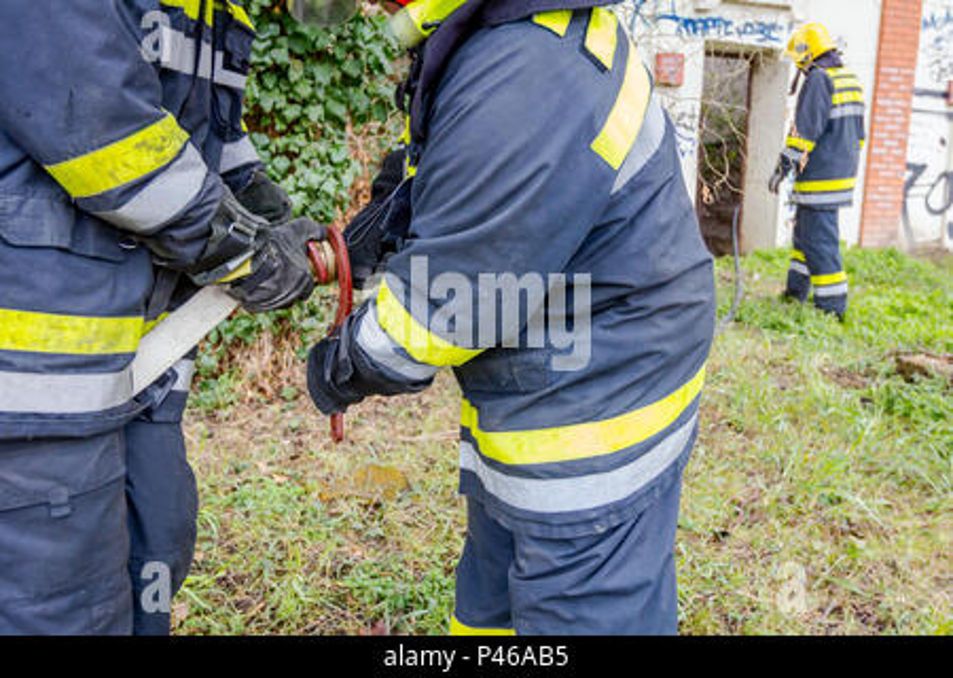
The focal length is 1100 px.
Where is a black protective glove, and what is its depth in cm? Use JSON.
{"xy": [380, 221], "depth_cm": 171.3}
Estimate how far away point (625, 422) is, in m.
1.45
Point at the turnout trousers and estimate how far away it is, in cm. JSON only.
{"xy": [570, 577], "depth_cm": 142.1}
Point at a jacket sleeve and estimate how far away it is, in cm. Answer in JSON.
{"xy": [494, 210], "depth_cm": 131.7}
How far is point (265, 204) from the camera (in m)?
1.85
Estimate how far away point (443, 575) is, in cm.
218.5
